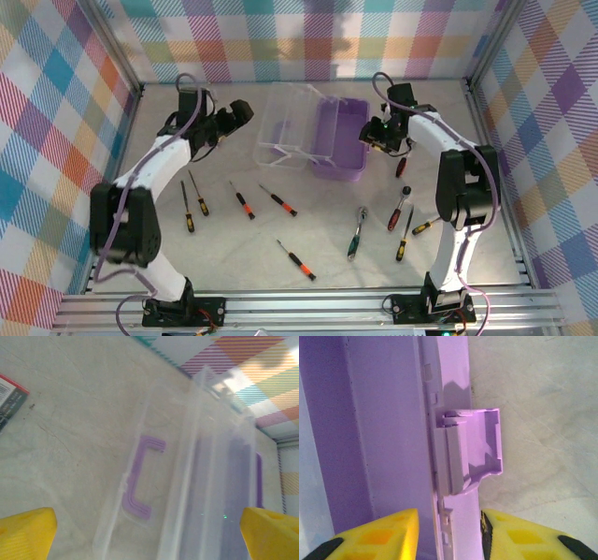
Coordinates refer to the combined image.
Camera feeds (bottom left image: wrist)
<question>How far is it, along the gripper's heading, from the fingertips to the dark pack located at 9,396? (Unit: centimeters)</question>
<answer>12.3 cm.</answer>
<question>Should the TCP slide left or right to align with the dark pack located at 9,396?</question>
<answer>Left.</answer>
